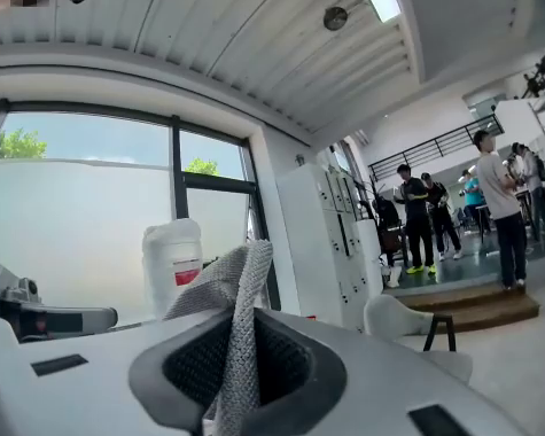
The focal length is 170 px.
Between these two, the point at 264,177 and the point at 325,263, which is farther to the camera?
the point at 264,177

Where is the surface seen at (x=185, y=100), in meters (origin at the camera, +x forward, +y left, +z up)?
(1.282, 0.751, 1.086)

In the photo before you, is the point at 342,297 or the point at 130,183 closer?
the point at 130,183

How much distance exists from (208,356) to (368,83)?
283.8 centimetres

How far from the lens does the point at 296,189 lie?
5.277ft

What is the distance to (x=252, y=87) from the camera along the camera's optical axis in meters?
1.668

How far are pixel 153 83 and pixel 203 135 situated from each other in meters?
0.759

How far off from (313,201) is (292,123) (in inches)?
58.78

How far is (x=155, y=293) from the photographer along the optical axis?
563 millimetres

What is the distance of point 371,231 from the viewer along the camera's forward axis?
6.962ft

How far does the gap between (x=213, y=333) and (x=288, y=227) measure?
5.283 ft

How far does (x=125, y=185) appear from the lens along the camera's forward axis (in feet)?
3.384

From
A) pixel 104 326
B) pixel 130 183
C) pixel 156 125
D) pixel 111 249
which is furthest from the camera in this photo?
pixel 156 125

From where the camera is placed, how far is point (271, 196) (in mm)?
1815

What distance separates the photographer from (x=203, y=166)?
164.1cm

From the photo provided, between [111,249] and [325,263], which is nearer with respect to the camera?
[111,249]

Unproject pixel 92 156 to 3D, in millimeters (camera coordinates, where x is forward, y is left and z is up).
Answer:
(865, 1343, 496)

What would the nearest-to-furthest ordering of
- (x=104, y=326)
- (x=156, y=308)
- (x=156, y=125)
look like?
(x=104, y=326), (x=156, y=308), (x=156, y=125)

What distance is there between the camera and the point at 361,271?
1778 millimetres

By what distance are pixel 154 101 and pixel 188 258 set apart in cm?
148.1

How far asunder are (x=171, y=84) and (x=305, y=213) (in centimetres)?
167.7

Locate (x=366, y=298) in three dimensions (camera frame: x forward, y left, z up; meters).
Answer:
(1.719, -1.048, -0.862)

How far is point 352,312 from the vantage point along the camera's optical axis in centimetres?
142.6
